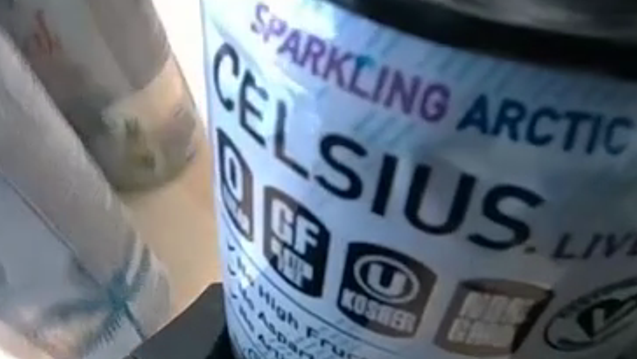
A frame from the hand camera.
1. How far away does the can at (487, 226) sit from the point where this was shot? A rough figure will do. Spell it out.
Five centimetres
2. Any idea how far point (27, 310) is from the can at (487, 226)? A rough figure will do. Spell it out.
Fourteen centimetres
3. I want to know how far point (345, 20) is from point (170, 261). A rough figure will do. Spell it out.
Twenty centimetres
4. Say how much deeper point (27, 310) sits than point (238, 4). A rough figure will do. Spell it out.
Ten centimetres
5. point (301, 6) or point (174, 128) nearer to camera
Point (301, 6)
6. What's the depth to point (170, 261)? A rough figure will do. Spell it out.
Twenty-two centimetres
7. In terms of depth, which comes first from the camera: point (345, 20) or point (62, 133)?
Point (345, 20)
